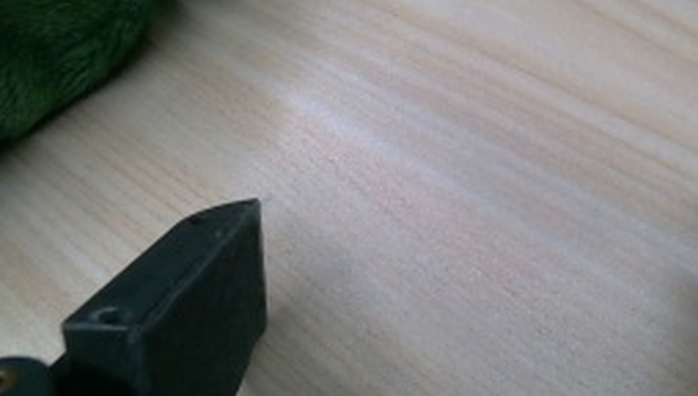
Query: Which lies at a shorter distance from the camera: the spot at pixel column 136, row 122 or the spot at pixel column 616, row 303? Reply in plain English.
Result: The spot at pixel column 616, row 303 is closer to the camera.
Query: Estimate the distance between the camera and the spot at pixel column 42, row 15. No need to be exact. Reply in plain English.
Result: The depth is 0.12 meters.
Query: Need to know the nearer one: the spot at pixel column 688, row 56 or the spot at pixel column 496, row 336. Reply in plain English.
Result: The spot at pixel column 496, row 336, it seems.
